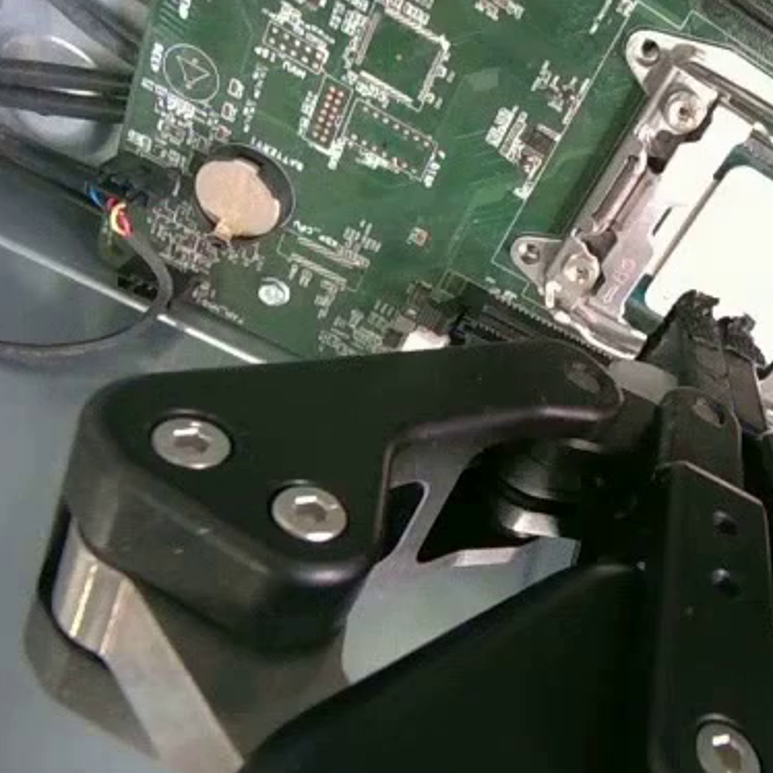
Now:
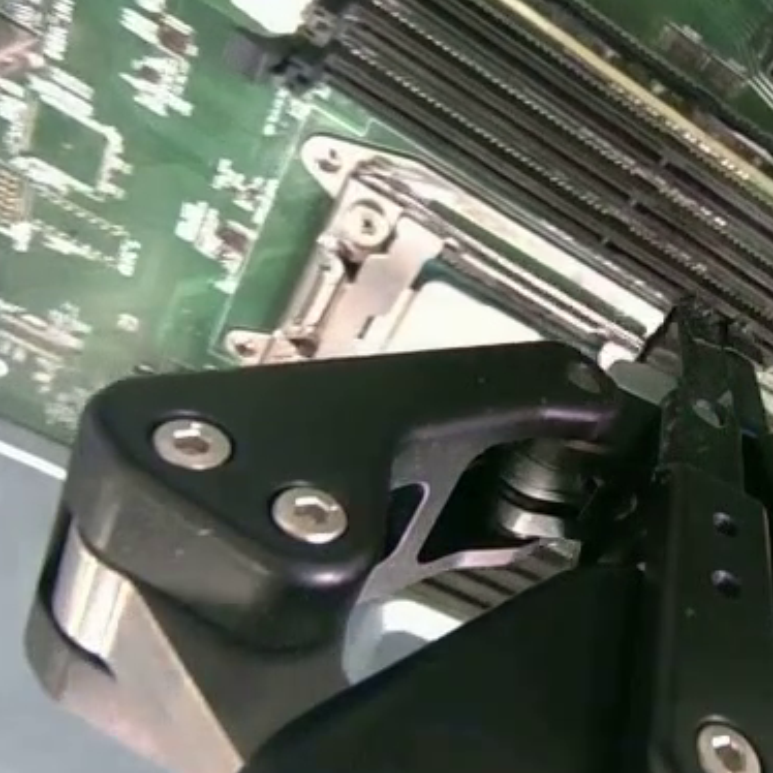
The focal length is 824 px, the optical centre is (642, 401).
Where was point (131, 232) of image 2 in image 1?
[440, 142]
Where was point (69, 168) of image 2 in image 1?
[395, 80]
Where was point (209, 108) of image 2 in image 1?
[540, 10]
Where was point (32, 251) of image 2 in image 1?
[341, 167]
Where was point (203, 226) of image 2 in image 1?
[511, 130]
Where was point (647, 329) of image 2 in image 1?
out of view
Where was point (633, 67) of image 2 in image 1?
out of view
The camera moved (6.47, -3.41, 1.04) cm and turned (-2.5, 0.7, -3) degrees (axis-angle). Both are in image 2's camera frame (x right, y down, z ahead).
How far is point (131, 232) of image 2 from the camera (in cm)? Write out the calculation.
Same point in image 1: (440, 142)
Lens distortion: too large to triangulate
Depth by eye: about 17.5 cm
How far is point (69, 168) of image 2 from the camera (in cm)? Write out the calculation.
Same point in image 1: (395, 80)
Lens distortion: too large to triangulate
Depth by eye: about 16.6 cm
